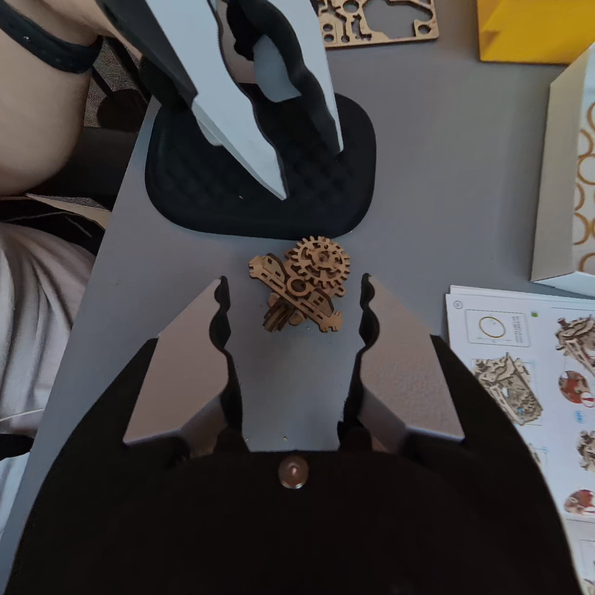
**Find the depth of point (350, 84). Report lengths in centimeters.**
23 centimeters

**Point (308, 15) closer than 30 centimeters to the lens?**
yes

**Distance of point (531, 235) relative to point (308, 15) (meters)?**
0.22 meters

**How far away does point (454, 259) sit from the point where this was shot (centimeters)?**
20 centimeters

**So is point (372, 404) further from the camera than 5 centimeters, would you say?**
yes

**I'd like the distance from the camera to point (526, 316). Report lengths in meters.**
0.19 meters

